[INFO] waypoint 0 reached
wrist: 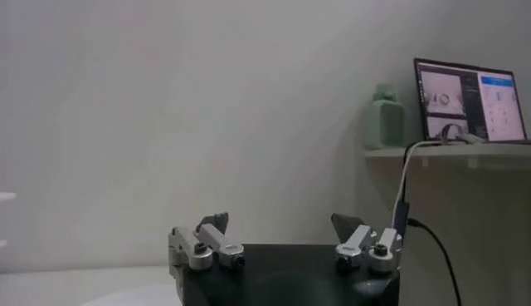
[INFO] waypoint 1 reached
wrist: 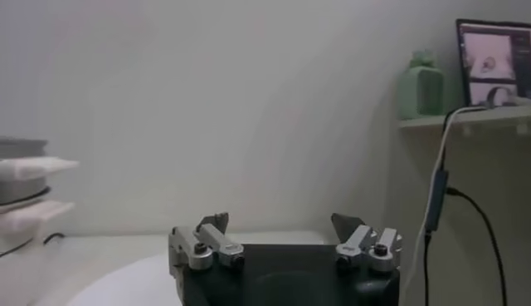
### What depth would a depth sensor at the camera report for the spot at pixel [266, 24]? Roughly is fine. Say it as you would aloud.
twenty-six inches

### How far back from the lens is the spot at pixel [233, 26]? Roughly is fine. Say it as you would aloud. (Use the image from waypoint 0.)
twenty-six inches

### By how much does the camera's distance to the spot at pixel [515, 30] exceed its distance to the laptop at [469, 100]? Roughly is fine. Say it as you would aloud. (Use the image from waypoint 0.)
six inches

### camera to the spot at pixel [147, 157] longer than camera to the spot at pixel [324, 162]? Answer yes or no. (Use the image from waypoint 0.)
no

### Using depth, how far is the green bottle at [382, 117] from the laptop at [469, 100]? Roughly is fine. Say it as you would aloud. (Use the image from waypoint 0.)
eleven inches

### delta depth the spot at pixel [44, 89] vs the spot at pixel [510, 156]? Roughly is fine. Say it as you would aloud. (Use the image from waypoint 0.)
six inches

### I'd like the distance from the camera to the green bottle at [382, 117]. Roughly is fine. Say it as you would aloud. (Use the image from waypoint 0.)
twenty-seven inches

